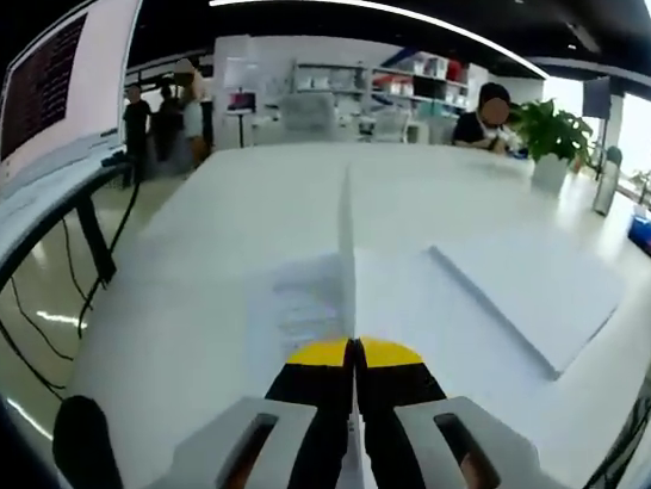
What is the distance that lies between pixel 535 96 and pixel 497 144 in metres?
5.23

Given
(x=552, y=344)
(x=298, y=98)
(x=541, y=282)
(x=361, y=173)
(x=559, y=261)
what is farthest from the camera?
(x=298, y=98)

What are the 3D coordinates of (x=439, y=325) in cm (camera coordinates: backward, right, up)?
(-19.8, 9.8, -7.2)

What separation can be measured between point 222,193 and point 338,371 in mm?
501

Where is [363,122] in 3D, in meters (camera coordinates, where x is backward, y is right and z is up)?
(-2.806, 0.436, 1.492)

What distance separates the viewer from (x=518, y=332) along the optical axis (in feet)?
0.57

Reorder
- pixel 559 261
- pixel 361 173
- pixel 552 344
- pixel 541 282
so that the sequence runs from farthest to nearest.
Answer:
pixel 361 173 > pixel 559 261 > pixel 541 282 > pixel 552 344

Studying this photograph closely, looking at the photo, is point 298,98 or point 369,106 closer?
point 298,98

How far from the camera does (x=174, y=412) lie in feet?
0.42

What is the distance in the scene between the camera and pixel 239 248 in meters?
0.31

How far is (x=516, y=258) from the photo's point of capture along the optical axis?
27.5 cm

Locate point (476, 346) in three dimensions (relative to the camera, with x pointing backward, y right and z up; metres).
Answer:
(-0.171, 0.123, -0.088)

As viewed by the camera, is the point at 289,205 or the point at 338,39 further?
the point at 338,39

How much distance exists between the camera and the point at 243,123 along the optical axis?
2717 millimetres

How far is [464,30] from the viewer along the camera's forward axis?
2.75 meters

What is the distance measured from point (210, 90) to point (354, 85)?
2953 mm

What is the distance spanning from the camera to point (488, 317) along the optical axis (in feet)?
0.65

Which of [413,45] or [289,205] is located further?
[413,45]

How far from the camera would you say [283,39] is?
3744 millimetres

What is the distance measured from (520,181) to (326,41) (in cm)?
510.1

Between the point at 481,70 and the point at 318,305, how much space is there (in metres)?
7.18

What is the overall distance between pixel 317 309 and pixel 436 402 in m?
0.17

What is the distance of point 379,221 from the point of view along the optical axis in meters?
0.38
